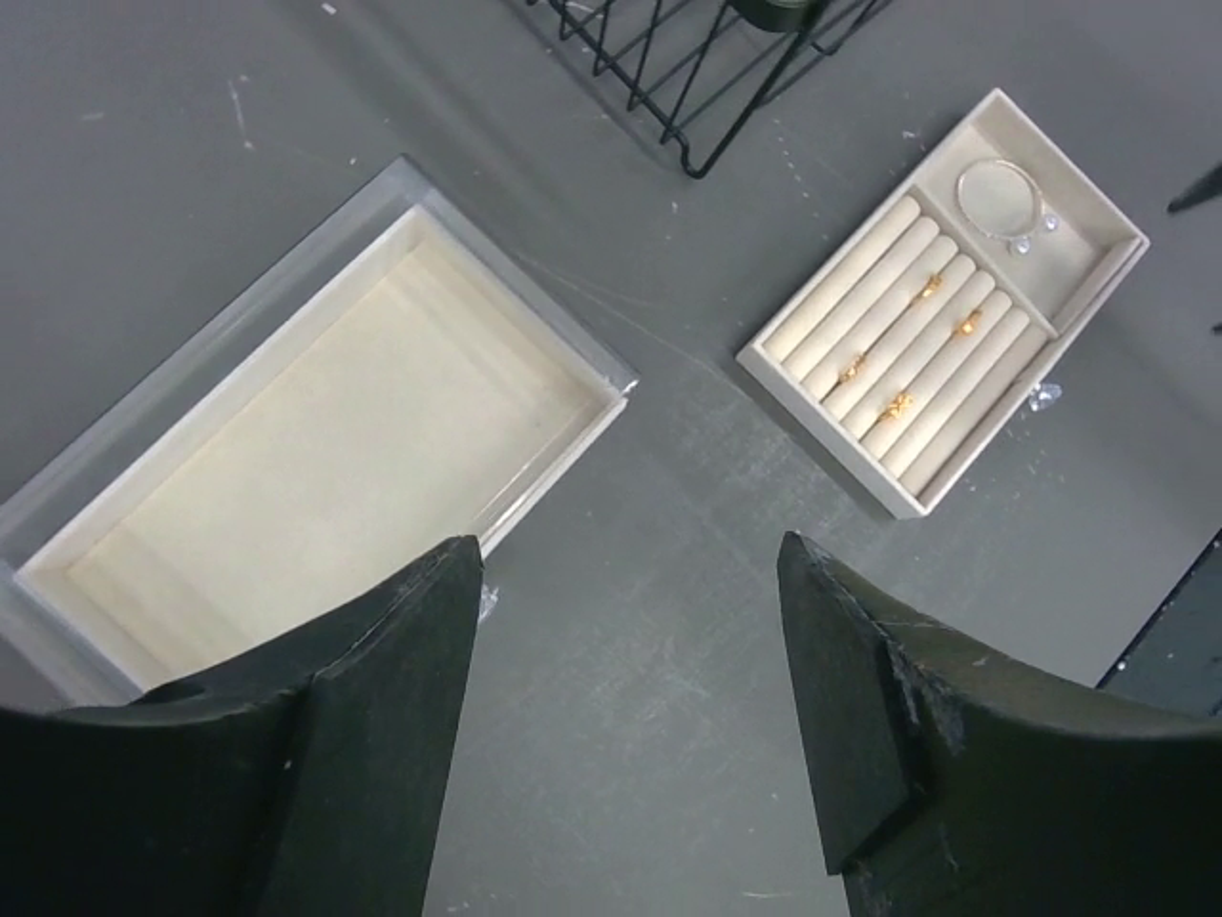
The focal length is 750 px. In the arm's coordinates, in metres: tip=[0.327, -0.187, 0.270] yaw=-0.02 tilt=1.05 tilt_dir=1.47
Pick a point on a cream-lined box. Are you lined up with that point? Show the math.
Cream-lined box: pixel (919, 339)
Where the gripper would land, going straight down: (563, 577)
Gap right in the image ≈ 0.200 m
Gap up in the image ≈ 0.135 m
Image right, in the arm's axes = (cos(yaw), sin(yaw)) = (cos(-0.02), sin(-0.02)) = (1.000, -0.020)
Image up, in the arm's axes = (-sin(yaw), cos(yaw)) = (0.020, 1.000)
Move = gap right × image right + gap up × image up = 0.200 × (1.000, -0.020) + 0.135 × (0.020, 1.000) = (0.203, 0.131) m
Goal = tip + move = (0.327, -0.187) + (0.203, 0.131) = (0.530, -0.056) m
Distance to move = √(0.203² + 0.131²) = 0.242 m
Lined up (within 0.02 m)? 0.242 ≥ 0.02, so no
